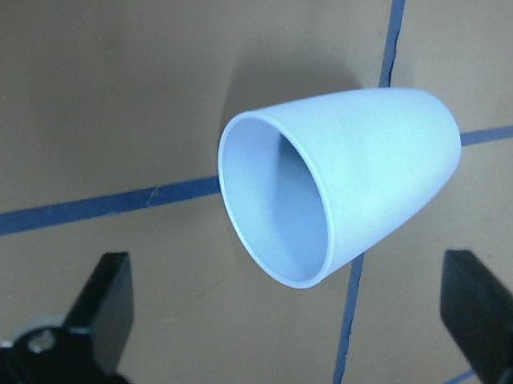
> L/R offset to the cup at (x=324, y=173) from the tips? Answer in a sentence.
Relative to the jaws, the side-to-side position of the cup at (x=324, y=173) is 1.7 centimetres right.
> From the fingertips, how far forward (along the gripper axis) is the cup at (x=324, y=173)? Answer in a sentence.
For the fingertips to be even with the cup at (x=324, y=173), the arm must advance 4.7 centimetres.
> How much should the hand move up or down, in its own frame, to line up with the cup at (x=324, y=173)? Answer in a sentence.
In the wrist camera image, the vertical offset of the cup at (x=324, y=173) from the gripper's pointing line is 1.5 centimetres up.
